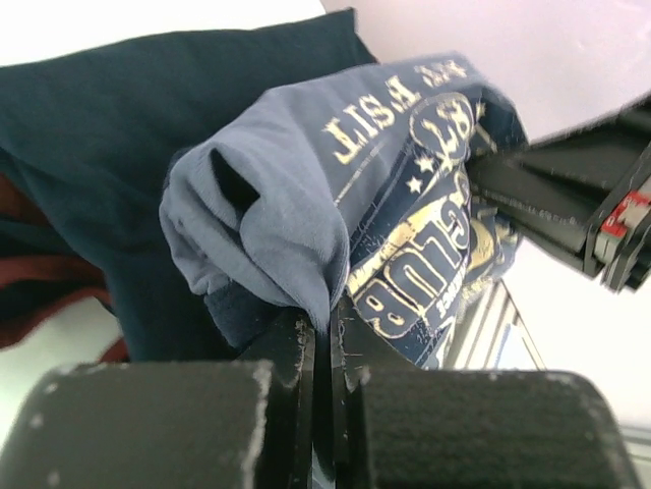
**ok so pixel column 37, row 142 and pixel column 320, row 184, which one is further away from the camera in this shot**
pixel column 37, row 142

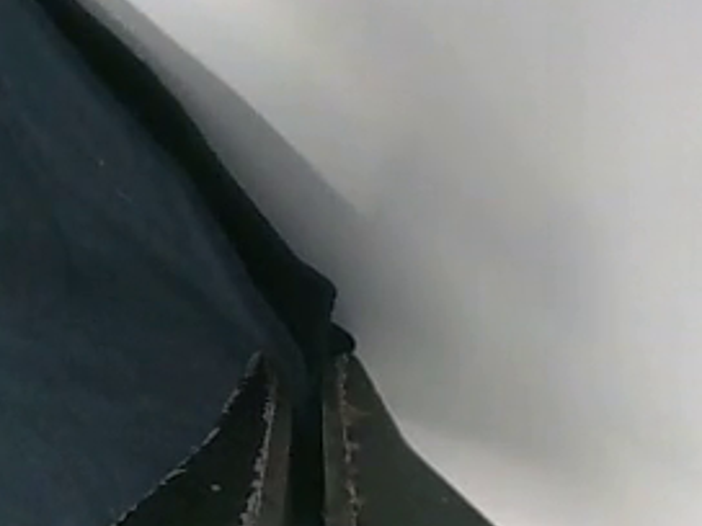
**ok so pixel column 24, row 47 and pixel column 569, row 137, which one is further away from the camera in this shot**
pixel column 24, row 47

